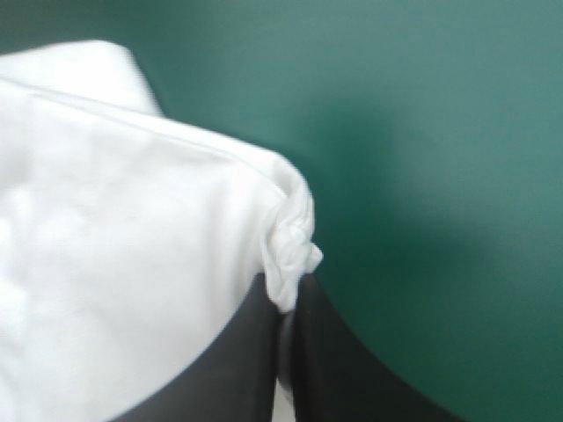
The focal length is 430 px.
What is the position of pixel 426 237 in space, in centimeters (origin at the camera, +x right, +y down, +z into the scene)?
(5.0, 1.6, 14.8)

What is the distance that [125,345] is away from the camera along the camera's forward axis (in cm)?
16.0

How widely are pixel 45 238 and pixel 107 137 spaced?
4.6cm

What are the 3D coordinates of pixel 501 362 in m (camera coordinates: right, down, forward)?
(0.076, 0.059, 0.151)

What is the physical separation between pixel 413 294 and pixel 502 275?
2.9 centimetres

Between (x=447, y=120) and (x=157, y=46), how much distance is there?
100 millimetres

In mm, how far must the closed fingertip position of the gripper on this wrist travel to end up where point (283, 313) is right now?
19

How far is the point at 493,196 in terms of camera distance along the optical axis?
0.142 metres

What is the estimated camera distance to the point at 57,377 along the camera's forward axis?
0.542 feet

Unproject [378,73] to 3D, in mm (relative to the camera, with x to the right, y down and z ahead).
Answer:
(32, -38, 141)

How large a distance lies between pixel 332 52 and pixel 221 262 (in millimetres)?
79

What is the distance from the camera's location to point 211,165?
5.81 inches

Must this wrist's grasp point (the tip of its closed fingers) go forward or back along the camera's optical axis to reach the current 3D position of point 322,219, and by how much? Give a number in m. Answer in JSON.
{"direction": "forward", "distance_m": 0.030}

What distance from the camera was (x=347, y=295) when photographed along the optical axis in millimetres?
156

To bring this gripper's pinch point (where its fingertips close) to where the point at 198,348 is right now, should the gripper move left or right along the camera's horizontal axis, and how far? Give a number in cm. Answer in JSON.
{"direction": "left", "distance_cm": 3.0}

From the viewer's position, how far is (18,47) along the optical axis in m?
0.158

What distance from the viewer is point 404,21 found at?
13.7cm

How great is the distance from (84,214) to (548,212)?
158 mm

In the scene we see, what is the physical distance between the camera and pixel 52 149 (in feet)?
0.515

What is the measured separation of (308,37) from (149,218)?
0.270 ft

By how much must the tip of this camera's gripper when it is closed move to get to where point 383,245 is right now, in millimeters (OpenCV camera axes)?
(35, -13, 28)

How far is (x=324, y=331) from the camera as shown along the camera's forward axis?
8.8 cm
